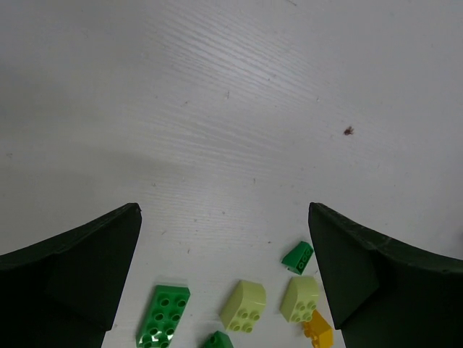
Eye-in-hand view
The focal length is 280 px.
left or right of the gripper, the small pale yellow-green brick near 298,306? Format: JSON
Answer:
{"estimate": "right"}
